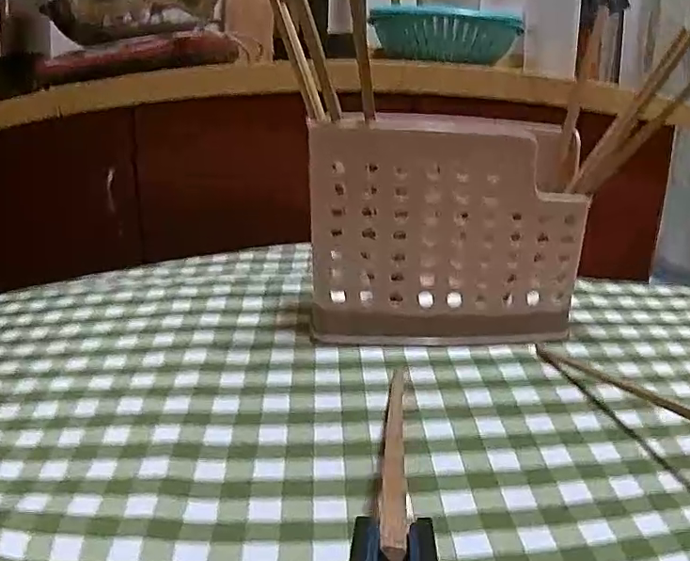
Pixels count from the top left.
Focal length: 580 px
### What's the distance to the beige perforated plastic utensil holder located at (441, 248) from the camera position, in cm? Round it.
36cm

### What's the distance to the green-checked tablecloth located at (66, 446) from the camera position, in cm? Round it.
28cm

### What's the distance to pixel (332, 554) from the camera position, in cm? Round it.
21cm

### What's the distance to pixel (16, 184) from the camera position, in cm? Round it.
74cm

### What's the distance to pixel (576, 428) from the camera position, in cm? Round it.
29cm

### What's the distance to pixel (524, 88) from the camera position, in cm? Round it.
68cm

